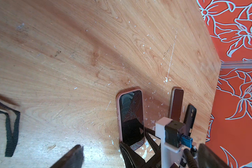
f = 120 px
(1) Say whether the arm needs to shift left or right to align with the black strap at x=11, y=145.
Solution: My answer: left.
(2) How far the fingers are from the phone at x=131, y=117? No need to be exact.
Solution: About 8 inches straight-line.
